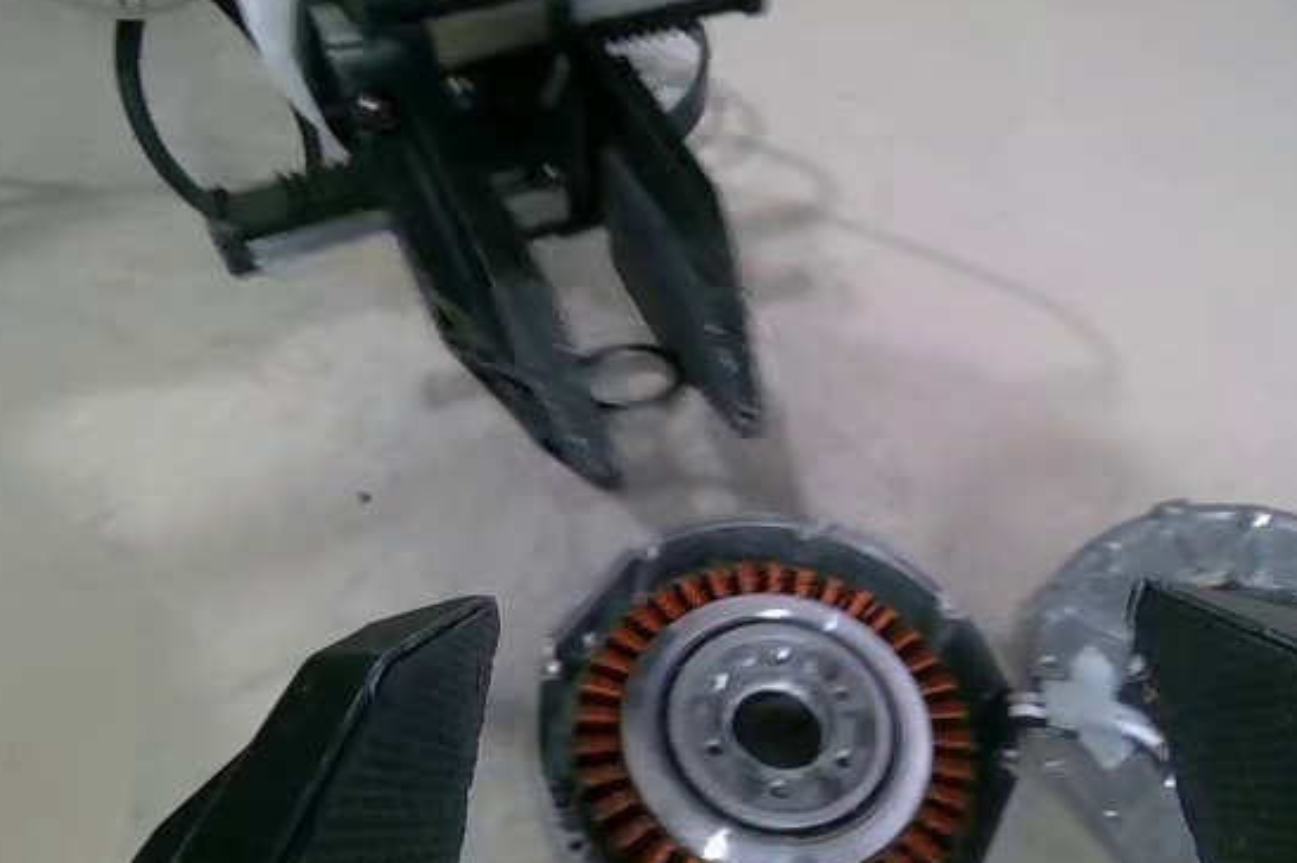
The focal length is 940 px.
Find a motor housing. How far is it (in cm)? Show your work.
Pixel: (603, 748)
Opposite edges: (542, 758), (1011, 728)
Size in the image = sqrt((1011 - 542)**2 + (758 - 728)**2) = 470 px
True size ~ 9.1 cm
Depth = focal length * true size / size in the image = 940 * 9.1 / 470 = 18.2 cm
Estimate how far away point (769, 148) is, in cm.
33.2
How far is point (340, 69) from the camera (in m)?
0.147
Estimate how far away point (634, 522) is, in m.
0.223
